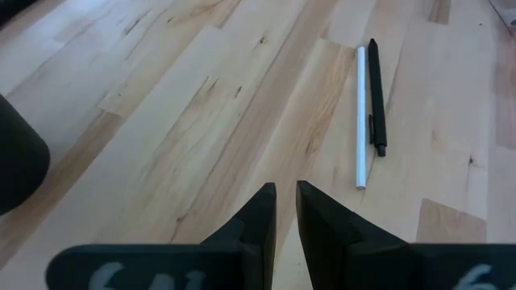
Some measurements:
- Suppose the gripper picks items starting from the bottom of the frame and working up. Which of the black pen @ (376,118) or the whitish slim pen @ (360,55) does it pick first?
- The black pen.
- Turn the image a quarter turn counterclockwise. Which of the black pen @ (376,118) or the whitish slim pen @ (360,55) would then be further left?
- The whitish slim pen.
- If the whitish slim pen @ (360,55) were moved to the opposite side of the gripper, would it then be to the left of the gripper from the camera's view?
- Yes.
